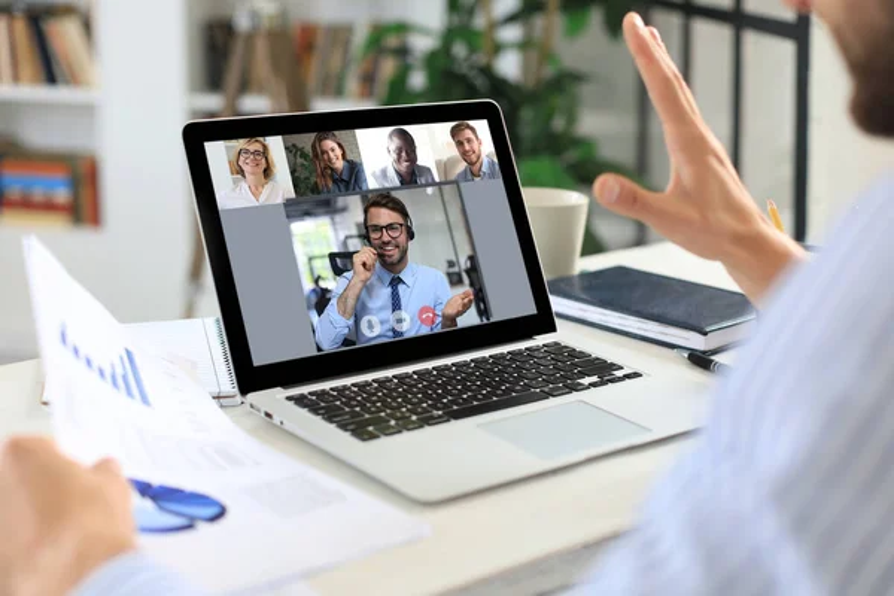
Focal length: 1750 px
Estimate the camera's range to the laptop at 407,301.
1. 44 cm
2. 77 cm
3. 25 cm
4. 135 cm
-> 4.
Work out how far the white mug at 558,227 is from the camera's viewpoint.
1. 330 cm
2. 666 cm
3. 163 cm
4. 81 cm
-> 3.
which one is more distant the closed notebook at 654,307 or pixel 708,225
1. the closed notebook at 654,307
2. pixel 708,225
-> 1.
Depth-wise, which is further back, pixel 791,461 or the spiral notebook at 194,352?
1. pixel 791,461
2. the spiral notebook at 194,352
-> 2.
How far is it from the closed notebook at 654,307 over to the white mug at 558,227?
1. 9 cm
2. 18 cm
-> 2.
